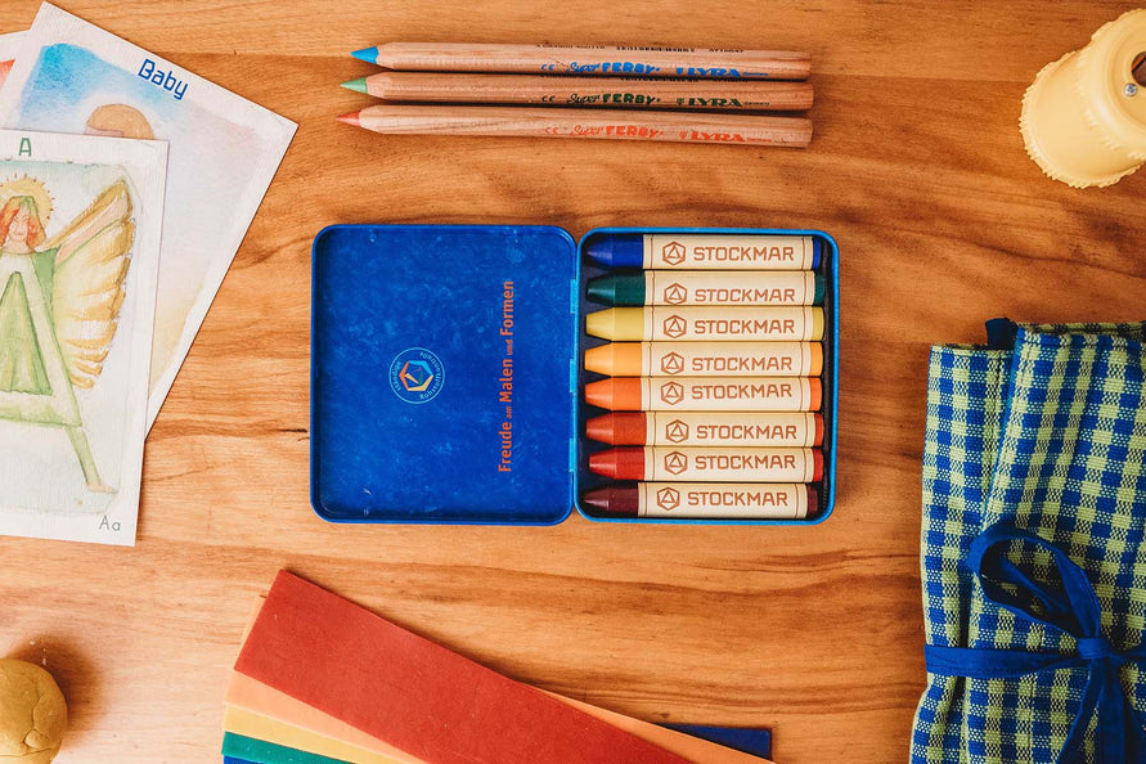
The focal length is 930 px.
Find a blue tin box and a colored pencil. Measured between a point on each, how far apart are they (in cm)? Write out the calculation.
Blue tin box: pixel (472, 376), depth ≈ 34.7 cm
Colored pencil: pixel (584, 122), depth ≈ 33.5 cm
Offset in the image plane ≈ 10.0 cm
Depth offset = 34.7 − 33.5 = 1.2 cm
Distance = √(offset in the image plane² + depth offset²) = √(10.0² + 1.2²) = 10.1 cm
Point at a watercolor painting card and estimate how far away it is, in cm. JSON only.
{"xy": [9, 331], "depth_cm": 34.8}
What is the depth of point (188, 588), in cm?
34.7
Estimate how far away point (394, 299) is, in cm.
34.7
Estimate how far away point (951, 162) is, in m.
0.345
